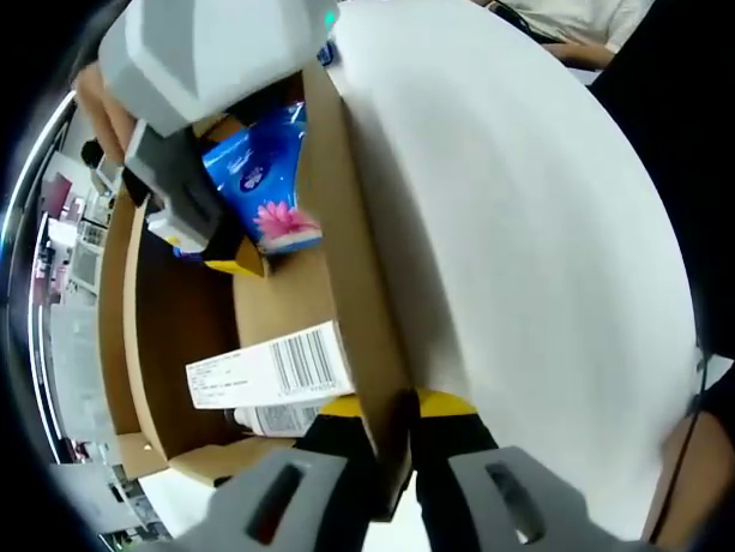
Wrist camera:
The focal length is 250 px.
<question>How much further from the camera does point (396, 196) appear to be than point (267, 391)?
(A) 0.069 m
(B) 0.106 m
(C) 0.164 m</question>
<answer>A</answer>
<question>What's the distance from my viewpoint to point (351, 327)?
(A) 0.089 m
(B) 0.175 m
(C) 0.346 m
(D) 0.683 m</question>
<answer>A</answer>
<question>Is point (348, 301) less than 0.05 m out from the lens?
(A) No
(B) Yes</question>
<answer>A</answer>
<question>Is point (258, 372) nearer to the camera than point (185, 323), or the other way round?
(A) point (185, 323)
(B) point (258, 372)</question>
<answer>B</answer>
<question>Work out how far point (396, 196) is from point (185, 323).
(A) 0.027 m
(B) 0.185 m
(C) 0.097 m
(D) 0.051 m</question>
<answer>B</answer>
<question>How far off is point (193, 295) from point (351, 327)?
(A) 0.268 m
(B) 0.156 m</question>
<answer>B</answer>
